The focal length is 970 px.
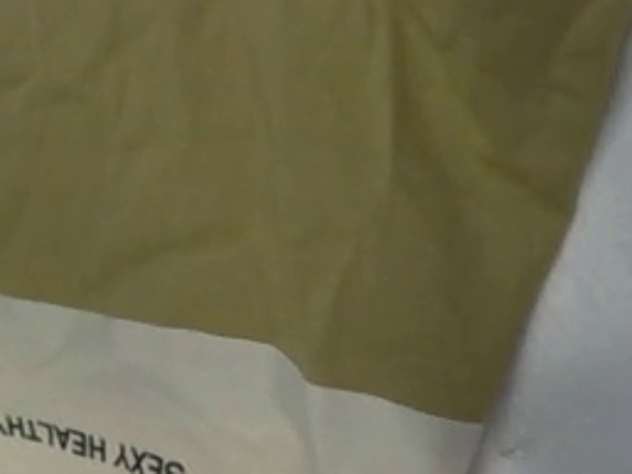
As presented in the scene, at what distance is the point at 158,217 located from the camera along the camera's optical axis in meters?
0.229

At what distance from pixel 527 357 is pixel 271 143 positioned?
7.0 centimetres

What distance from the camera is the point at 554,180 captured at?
0.186 m

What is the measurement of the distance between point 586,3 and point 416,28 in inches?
1.26

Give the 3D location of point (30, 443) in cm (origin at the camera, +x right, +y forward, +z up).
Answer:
(-8.0, 26.1, -5.7)

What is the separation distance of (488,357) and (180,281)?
7.5 centimetres

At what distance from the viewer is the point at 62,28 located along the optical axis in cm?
23.9

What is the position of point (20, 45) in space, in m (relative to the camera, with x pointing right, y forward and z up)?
(-0.074, 0.246, 0.047)

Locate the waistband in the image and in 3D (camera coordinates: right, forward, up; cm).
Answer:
(47, 440), at (-7.4, 25.8, -5.6)

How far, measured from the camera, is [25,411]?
26.0 cm

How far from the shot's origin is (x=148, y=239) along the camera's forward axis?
231 mm

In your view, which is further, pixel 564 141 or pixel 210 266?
pixel 210 266

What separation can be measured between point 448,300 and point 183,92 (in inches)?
3.03

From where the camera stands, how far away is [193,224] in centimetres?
22.5

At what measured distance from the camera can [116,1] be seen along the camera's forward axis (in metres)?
0.230

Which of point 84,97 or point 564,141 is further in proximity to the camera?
point 84,97

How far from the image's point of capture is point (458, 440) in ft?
0.655

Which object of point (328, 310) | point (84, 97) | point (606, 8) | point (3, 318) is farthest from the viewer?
point (3, 318)

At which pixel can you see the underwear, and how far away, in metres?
(121, 109), 0.232 metres
